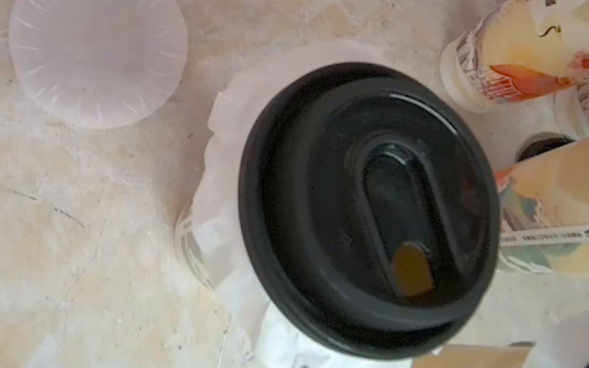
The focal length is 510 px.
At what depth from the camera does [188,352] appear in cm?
31.7

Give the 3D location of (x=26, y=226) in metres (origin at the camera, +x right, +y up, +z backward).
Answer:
(-0.159, -0.025, -0.285)

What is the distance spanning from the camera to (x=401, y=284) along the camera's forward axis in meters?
0.168

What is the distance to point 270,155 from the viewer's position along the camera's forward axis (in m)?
0.162

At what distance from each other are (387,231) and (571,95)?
1.216ft

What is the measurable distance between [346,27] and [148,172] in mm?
193

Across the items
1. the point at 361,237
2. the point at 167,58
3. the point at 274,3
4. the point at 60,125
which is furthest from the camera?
the point at 274,3

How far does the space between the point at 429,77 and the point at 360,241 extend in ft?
0.993

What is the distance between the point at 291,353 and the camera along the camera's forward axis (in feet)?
0.553

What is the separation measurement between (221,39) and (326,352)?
24.7 cm

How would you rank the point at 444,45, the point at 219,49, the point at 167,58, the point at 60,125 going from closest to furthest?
the point at 60,125 → the point at 167,58 → the point at 219,49 → the point at 444,45

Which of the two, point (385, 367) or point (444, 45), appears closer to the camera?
point (385, 367)

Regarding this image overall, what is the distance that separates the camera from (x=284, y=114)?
6.56 inches

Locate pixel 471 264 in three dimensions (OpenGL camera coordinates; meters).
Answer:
(0.050, -0.021, -0.173)

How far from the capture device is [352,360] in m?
0.173

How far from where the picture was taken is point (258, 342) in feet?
0.551

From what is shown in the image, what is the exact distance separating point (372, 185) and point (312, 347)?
0.050 m

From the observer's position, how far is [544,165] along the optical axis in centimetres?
33.8

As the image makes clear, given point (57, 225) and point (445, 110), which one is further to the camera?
point (57, 225)

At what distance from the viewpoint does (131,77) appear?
0.320 metres

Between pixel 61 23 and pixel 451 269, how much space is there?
26.7 cm

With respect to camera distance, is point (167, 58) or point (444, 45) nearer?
point (167, 58)

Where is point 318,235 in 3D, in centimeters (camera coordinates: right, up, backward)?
(0.5, -1.3, -15.3)
